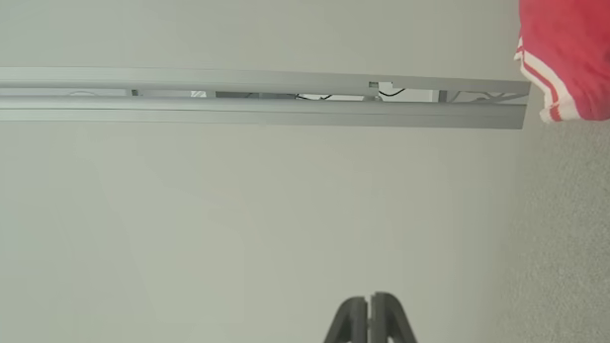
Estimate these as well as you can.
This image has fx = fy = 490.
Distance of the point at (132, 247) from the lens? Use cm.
Close to 84.8 cm.
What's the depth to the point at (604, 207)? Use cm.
26.0 cm.
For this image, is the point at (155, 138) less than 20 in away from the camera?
no
